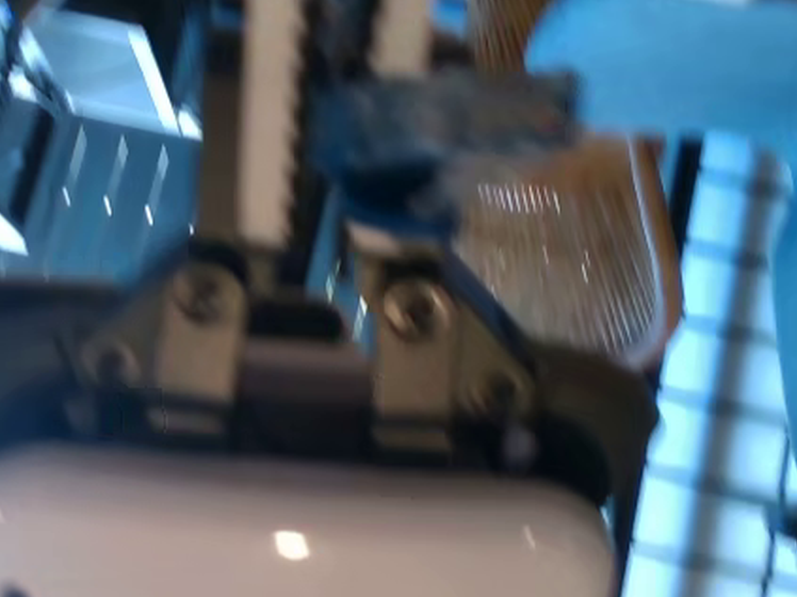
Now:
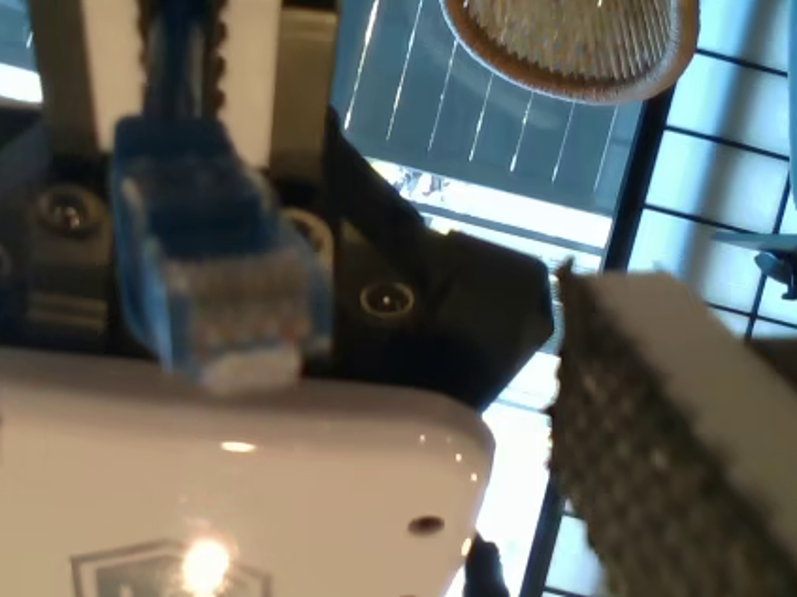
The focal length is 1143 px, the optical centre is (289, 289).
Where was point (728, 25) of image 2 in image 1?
[711, 297]
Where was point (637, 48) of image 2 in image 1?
[624, 315]
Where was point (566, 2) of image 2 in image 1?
[552, 279]
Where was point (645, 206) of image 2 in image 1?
[647, 475]
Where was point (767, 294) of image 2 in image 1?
[780, 562]
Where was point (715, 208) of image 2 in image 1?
[718, 476]
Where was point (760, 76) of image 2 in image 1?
[748, 345]
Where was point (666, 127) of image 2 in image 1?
[660, 395]
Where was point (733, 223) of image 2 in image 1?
[738, 491]
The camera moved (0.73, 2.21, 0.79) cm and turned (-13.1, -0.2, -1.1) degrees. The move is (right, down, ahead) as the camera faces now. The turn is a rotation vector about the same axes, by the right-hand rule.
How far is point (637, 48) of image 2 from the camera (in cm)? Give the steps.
Same point in image 1: (624, 315)
Lens distortion: small
With the camera's turn undone = (624, 315) rotated by (13.1, 0.2, 1.1) degrees = (637, 57)
Parallax in y = 57 - 48 = 9 px, too small to triangulate
Depth by eye ~ 204.7 cm
